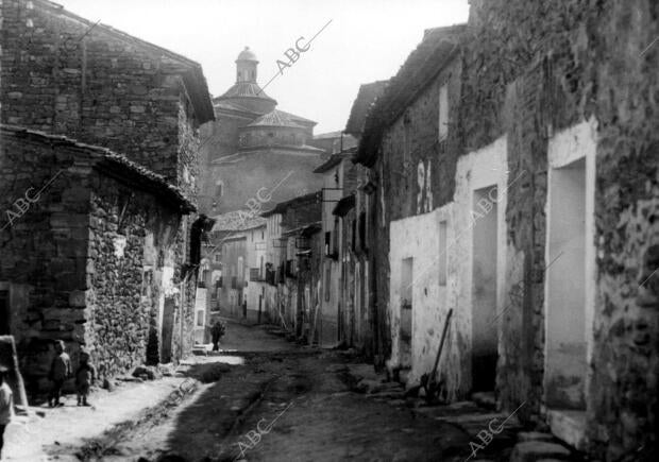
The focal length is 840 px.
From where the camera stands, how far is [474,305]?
33.0 feet

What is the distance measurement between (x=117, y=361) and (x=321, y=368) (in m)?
7.45

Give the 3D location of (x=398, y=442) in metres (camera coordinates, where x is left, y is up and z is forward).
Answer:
(-0.66, -2.03, 8.11)

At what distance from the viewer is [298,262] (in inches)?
1657

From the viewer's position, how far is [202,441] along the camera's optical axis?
10594mm

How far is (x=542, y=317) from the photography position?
7484mm

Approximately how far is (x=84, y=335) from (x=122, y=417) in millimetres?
1965

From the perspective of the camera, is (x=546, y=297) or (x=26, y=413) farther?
(x=26, y=413)

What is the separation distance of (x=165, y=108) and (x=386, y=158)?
18.3ft

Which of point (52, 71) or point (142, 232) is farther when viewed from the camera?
point (52, 71)

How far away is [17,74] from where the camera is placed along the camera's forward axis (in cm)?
1983

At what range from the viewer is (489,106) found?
9625mm

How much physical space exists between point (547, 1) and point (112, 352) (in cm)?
1021

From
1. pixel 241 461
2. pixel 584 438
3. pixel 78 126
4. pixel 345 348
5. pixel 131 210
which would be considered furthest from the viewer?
pixel 345 348

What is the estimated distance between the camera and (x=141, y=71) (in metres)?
20.0

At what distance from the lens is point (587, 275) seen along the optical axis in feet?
21.1

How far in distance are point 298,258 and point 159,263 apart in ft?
76.9

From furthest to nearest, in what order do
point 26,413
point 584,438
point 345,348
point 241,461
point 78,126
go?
point 345,348 > point 78,126 > point 26,413 > point 241,461 > point 584,438

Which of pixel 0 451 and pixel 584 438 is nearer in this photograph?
pixel 584 438

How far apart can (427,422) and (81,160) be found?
7.14 m

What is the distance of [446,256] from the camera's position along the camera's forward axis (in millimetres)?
12266

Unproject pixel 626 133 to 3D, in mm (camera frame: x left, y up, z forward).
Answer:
(-2018, 664, 5730)

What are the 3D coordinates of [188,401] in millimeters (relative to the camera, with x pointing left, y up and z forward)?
(2474, -3006, 14820)
